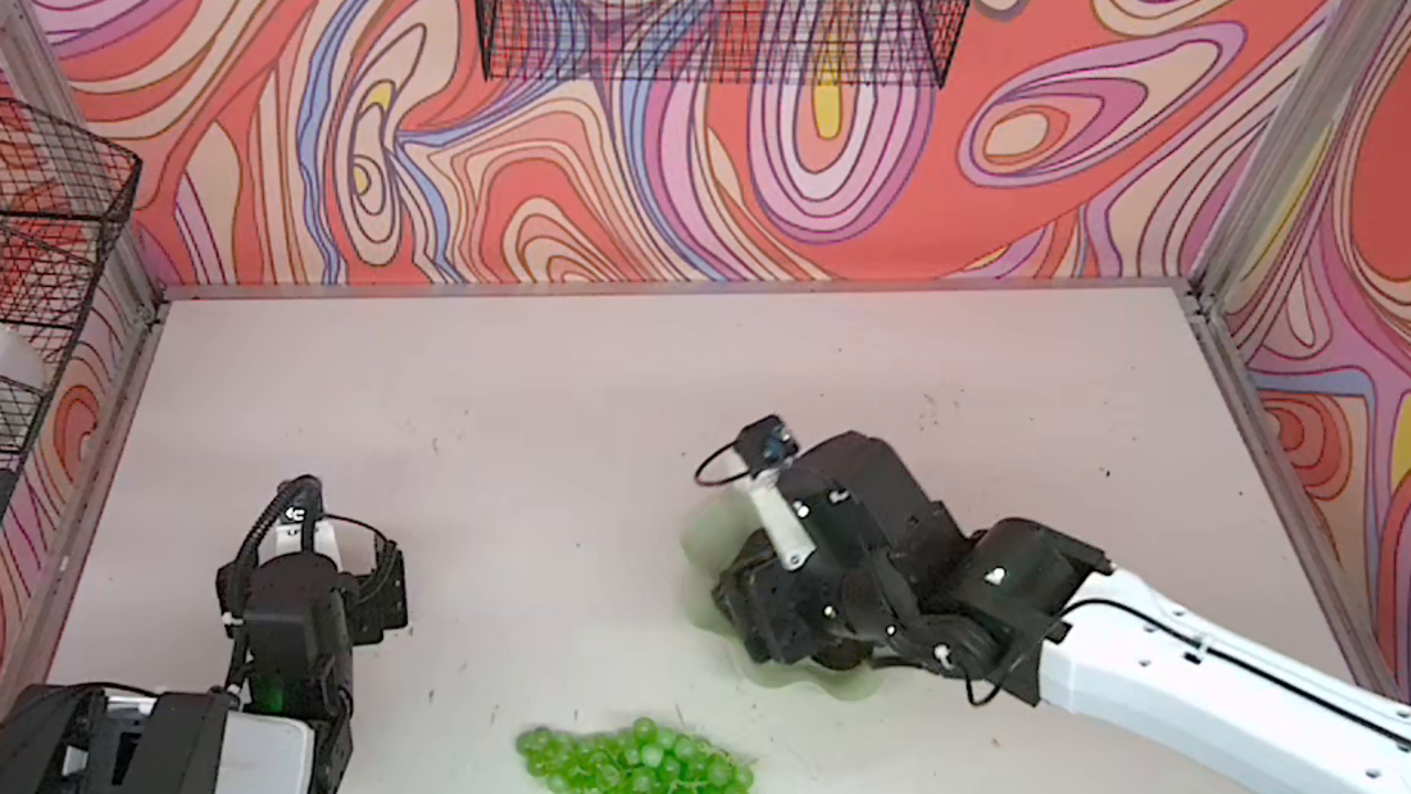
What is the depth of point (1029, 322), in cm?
123.1
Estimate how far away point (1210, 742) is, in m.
0.498
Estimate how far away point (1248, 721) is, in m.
0.480
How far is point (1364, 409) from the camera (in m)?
1.031
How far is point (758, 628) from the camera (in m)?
0.723
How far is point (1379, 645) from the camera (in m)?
1.022
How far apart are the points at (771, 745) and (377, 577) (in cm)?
34.8
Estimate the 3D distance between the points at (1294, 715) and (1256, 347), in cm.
86.3
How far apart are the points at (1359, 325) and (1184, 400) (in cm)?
17.1
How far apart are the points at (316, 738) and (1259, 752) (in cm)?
52.3
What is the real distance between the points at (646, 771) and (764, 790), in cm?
10.7
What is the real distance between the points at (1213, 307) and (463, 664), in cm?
94.6
